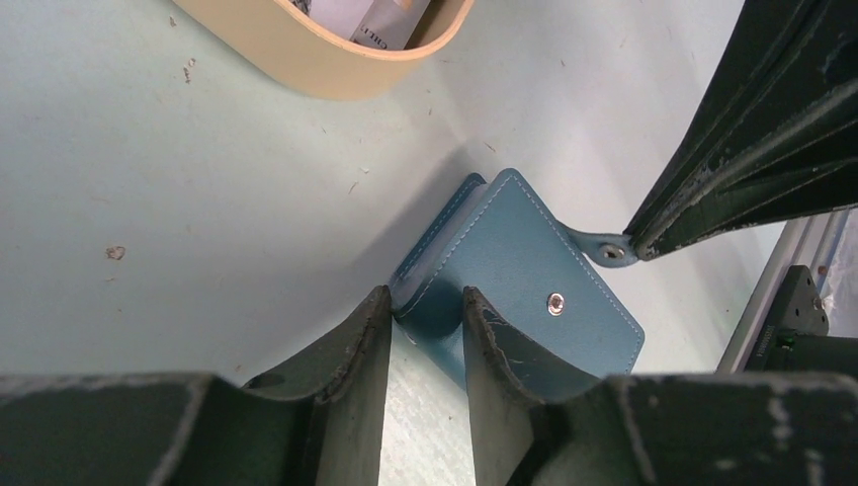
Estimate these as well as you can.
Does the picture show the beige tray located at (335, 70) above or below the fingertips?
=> above
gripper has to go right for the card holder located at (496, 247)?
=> yes
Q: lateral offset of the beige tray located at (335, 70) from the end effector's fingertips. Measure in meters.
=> left by 0.026 m
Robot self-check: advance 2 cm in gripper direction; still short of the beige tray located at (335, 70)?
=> yes
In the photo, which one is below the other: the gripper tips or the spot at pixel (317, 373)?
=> the spot at pixel (317, 373)
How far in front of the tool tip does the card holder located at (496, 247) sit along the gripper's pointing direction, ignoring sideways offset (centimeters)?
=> about 1.9 cm
